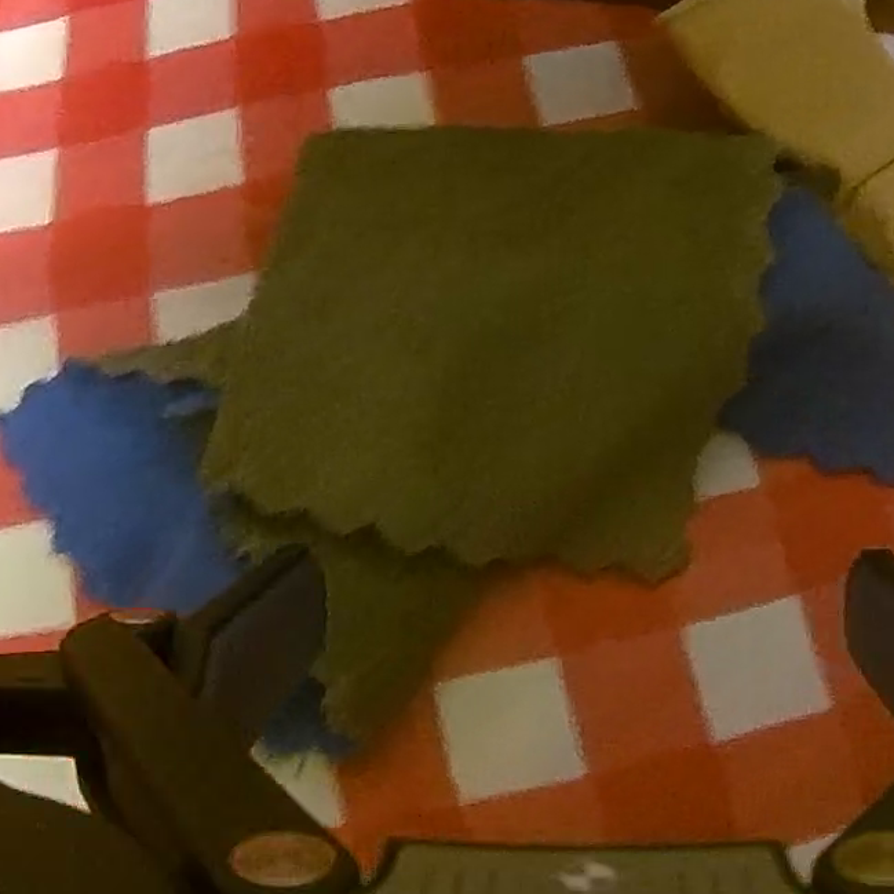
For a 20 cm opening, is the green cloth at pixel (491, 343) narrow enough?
yep
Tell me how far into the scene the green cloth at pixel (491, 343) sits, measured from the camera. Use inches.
around 8.6 in
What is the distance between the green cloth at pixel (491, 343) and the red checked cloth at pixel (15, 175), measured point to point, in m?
around 0.158 m
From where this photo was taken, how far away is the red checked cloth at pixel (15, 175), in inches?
around 10.4 in
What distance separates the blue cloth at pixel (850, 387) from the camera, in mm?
around 236 mm
